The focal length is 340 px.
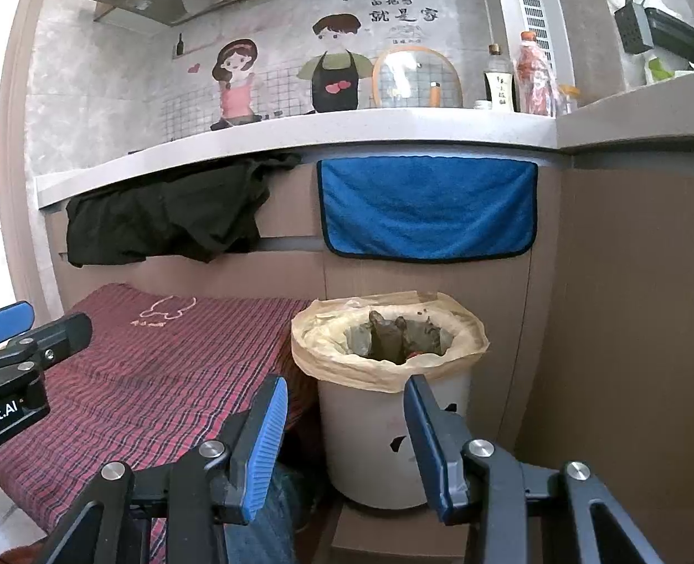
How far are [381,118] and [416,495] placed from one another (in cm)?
57.0

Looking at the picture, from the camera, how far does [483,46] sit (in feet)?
2.793

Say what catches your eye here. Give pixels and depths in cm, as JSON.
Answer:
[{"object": "tan plastic bag", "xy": [336, 358], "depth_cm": 39.3}, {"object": "white waste bin", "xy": [391, 435], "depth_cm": 39.5}, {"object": "low cardboard box", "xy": [391, 543], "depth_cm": 40.1}, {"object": "blue towel", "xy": [427, 208], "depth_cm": 51.7}]

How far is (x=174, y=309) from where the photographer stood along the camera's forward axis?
2.012 feet

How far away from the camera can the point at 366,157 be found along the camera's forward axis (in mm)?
531

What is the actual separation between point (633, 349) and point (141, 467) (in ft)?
1.670

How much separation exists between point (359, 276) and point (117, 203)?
57.7 centimetres

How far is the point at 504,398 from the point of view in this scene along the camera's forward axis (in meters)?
0.603

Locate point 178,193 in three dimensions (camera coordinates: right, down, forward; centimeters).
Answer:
(-32.3, -17.3, 58.5)

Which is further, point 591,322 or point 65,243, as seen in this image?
point 65,243

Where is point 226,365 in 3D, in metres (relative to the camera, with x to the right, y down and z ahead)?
(-0.156, 0.107, 0.410)

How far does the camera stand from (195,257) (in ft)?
2.045

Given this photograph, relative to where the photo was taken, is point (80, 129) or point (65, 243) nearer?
point (65, 243)

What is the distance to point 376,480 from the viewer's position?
42.5 centimetres

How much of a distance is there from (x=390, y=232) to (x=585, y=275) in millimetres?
312

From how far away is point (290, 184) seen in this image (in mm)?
565

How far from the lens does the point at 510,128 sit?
1.440 feet

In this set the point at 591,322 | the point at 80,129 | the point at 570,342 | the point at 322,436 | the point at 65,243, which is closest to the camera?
the point at 591,322
